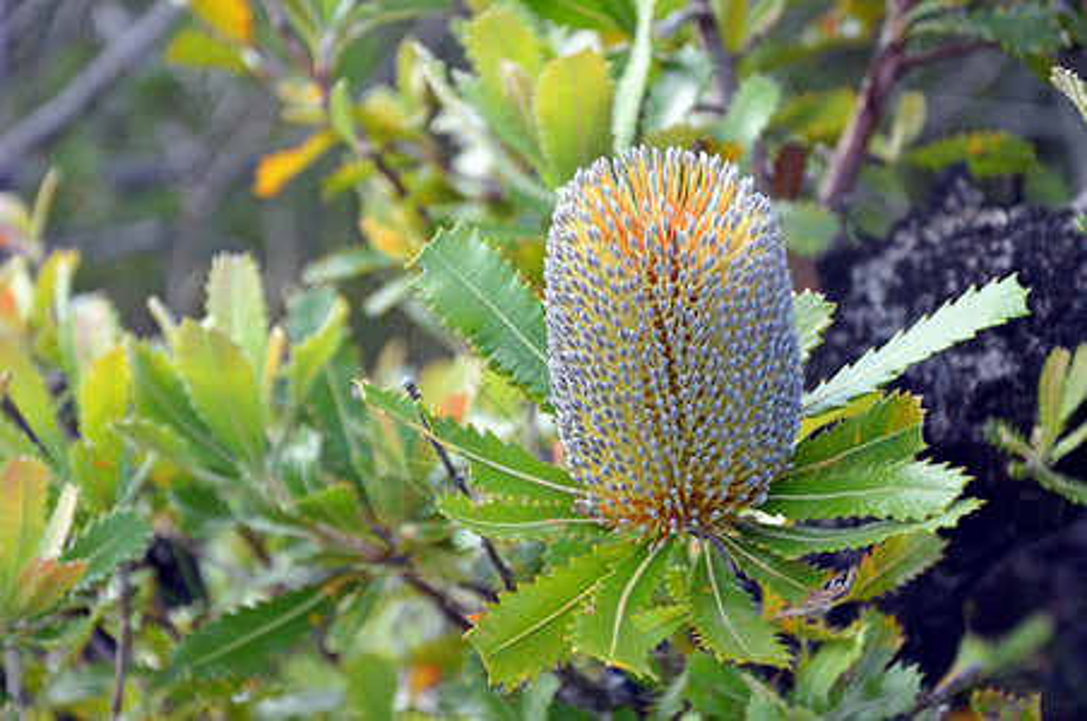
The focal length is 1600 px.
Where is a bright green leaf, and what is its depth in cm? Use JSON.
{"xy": [847, 534], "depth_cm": 46.1}
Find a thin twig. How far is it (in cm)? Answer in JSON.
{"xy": [460, 486], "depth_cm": 54.3}
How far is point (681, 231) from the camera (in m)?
0.466
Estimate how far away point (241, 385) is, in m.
0.593
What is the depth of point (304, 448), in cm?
64.1
